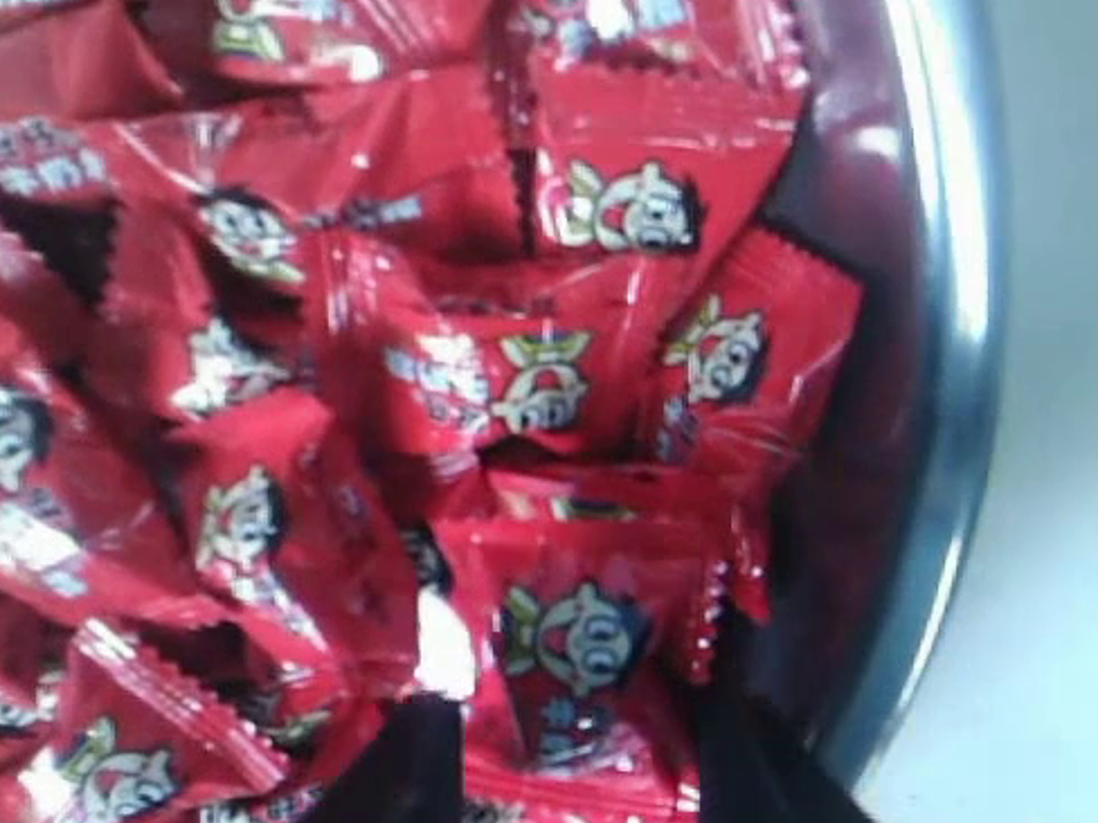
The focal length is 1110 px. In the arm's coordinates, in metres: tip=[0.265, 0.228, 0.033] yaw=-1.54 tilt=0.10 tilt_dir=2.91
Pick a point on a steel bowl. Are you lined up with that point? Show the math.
Steel bowl: pixel (889, 181)
Spot straight below the gripper: (585, 722)
Error right in the picture ≈ 0.029 m
Error up in the picture ≈ 0.060 m
Picture right, in the arm's axes = (cos(yaw), sin(yaw)) = (cos(-1.54), sin(-1.54)) = (0.031, -1.000)
Picture up, in the arm's axes = (-sin(yaw), cos(yaw)) = (1.000, 0.031)
Move = error right · picture right + error up · picture up = 0.029 · (0.031, -1.000) + 0.060 · (1.000, 0.031) = (0.061, -0.027) m
Goal = tip + move = (0.265, 0.228) + (0.061, -0.027) = (0.326, 0.201) m
Distance to move = √(0.061² + (-0.027)²) = 0.067 m
Lined up (within 0.02 m)? 0.067 ≥ 0.02, so no
